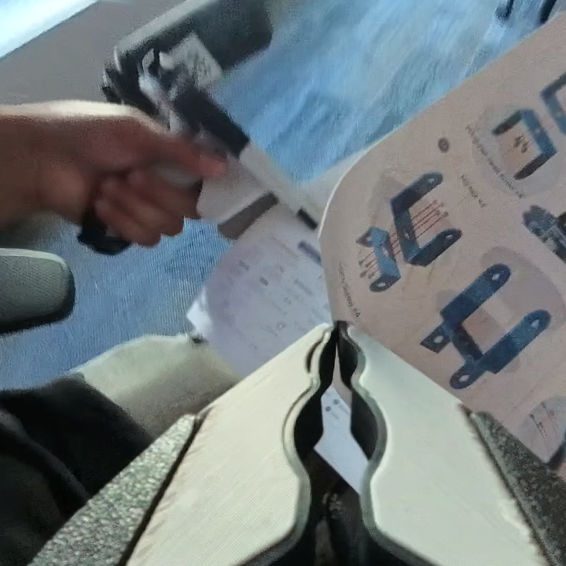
What distance is point 367,54 from the camera at? About 207.9 centimeters.
How much larger is the depth of point 193,55 than that of point 389,198? About 22.0 centimeters.
Estimate the distance that separates point 367,54 and point 389,198. About 213.4 centimeters.
Along the viewing direction, how far away is point 262,279? About 30.8 centimeters.
If you measured straight from point 26,184 to point 262,279 with a ruler, what would you get? About 16.7 centimeters.
For the log: distance between point 320,92 and point 193,55? About 160.9 centimeters.
Work out how far point 26,184 is from the camera's viewpoint. About 34.4 centimeters.
